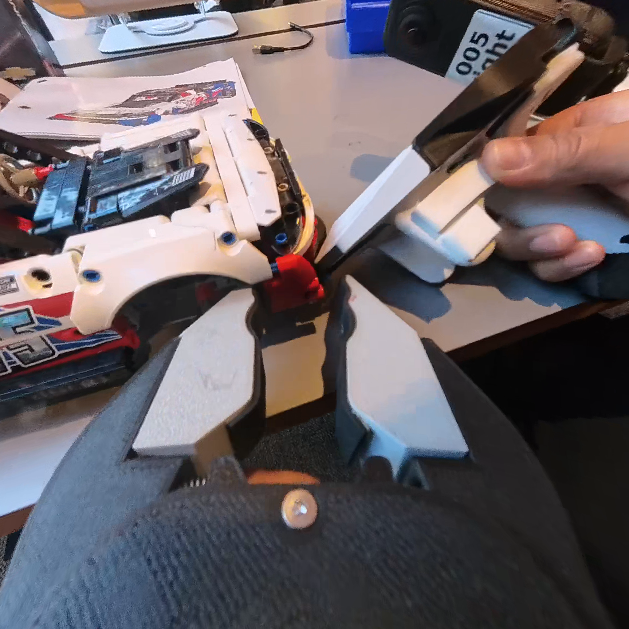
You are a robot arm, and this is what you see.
| the surface at (283, 18) vs the surface at (25, 113) farther | The surface at (283, 18) |
| depth of the surface at (436, 218) | 13.2 cm |
| the surface at (113, 167) distance to camera | 12.5 cm |
| distance from camera to the surface at (353, 117) | 29.6 cm |
| the surface at (167, 48) vs the surface at (120, 164) closest | The surface at (120, 164) |
| estimated 3D distance, the surface at (167, 48) to the surface at (436, 218) | 57.2 cm |
